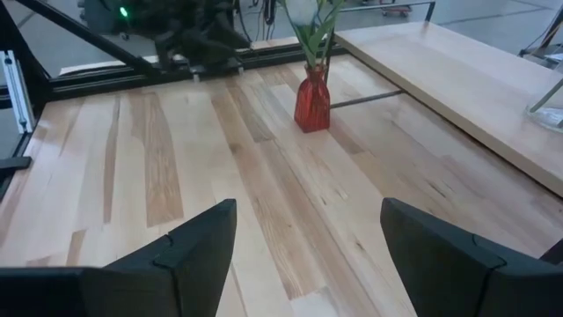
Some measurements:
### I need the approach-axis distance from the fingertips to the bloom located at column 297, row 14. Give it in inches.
11.0 in in the pointing direction.

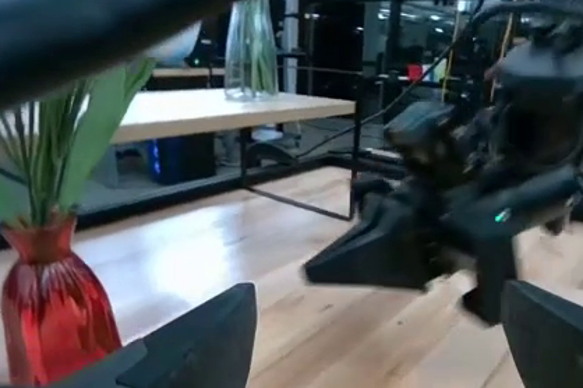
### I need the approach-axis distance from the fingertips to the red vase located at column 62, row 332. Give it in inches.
4.5 in in the pointing direction.

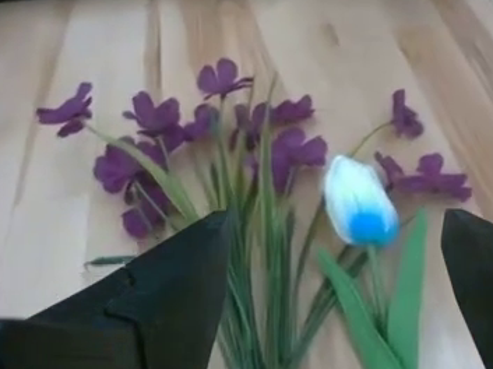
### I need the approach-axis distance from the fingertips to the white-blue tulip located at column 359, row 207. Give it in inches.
4.2 in in the pointing direction.

